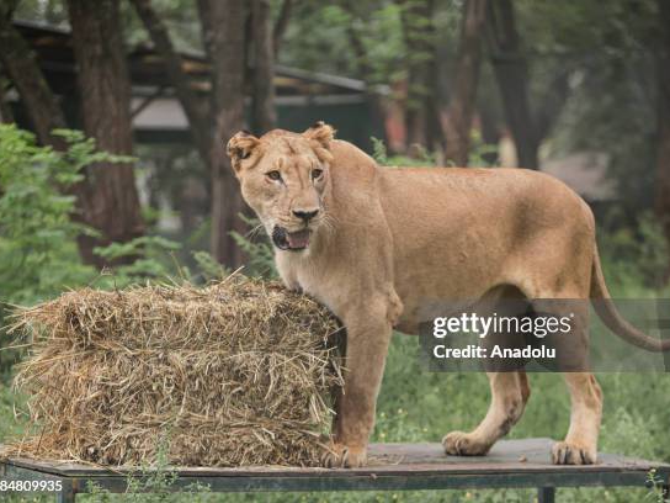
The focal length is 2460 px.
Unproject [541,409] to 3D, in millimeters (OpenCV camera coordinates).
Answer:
(1386, 1063, 16497)

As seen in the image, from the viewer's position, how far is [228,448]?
987 centimetres

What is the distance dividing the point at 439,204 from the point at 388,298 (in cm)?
77

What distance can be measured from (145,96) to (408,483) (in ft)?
61.5

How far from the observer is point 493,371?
38.1ft

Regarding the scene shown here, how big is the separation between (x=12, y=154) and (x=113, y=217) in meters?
2.27

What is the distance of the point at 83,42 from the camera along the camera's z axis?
59.7 ft

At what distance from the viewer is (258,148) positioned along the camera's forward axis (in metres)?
10.1

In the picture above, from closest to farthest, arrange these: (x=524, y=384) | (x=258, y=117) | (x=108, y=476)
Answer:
1. (x=108, y=476)
2. (x=524, y=384)
3. (x=258, y=117)

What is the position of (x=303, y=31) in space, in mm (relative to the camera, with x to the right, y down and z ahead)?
(-486, -3401, 38019)

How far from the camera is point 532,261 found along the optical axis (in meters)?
11.2

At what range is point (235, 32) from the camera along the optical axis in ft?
61.8

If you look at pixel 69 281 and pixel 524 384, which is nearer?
pixel 524 384

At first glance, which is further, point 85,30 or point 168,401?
point 85,30

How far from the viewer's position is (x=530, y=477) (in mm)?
10200

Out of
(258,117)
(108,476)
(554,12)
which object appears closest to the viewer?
(108,476)

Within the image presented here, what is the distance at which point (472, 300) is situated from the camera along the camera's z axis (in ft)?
36.7

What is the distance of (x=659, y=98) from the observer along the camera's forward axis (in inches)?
1122

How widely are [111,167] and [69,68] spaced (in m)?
6.87

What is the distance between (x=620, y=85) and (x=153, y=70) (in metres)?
18.2

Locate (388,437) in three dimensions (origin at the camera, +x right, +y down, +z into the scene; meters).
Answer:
(0.31, 1.07, 14.18)

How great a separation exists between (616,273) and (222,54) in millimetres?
7807

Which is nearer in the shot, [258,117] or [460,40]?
[258,117]
